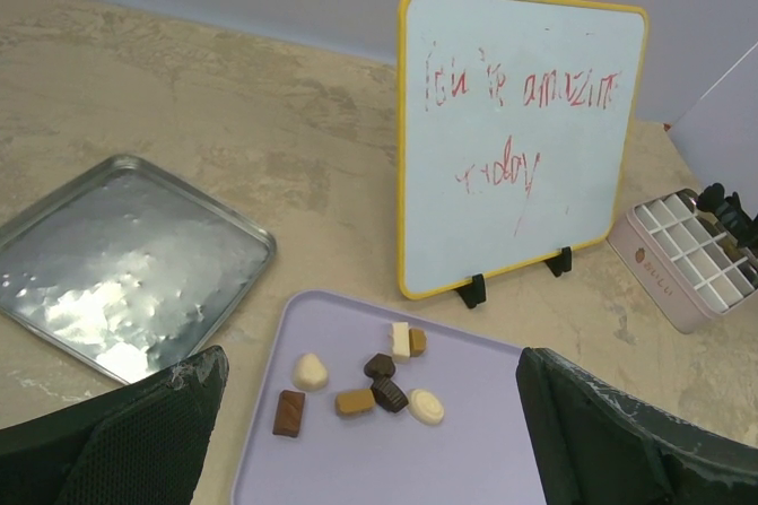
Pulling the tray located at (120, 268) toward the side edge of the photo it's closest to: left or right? left
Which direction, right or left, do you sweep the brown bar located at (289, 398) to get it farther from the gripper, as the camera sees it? left
